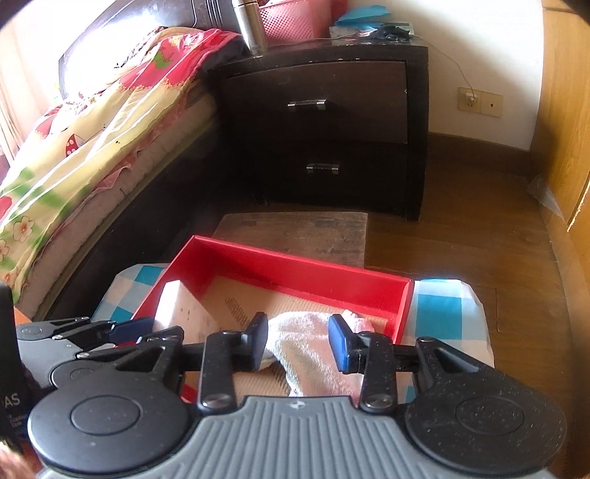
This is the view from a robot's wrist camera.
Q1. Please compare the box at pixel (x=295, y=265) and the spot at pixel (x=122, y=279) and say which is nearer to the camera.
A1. box at pixel (x=295, y=265)

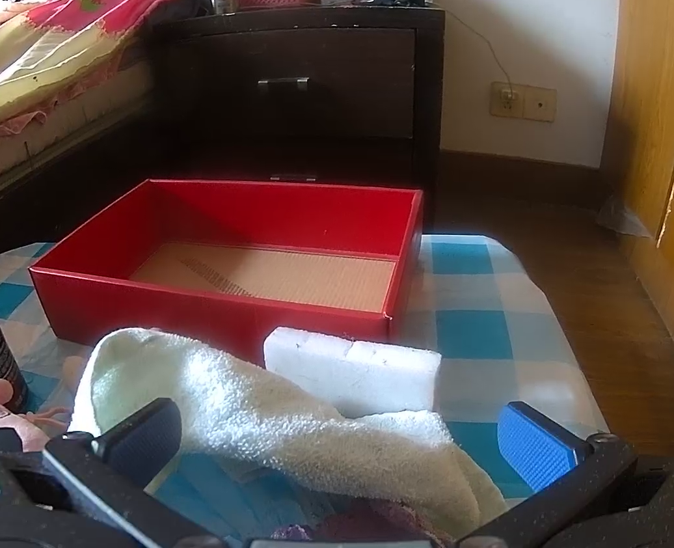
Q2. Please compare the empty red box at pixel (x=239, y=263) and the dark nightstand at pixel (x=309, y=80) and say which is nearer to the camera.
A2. empty red box

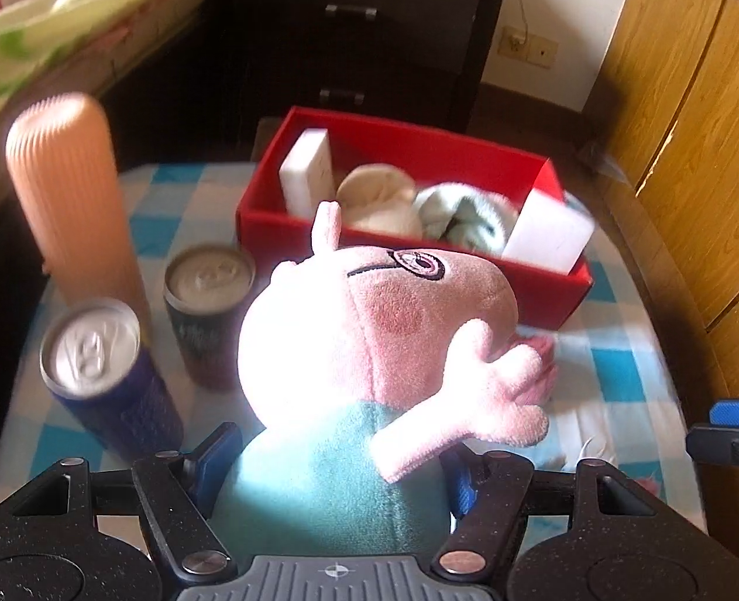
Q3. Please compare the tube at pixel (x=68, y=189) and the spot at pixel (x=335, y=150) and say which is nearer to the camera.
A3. tube at pixel (x=68, y=189)

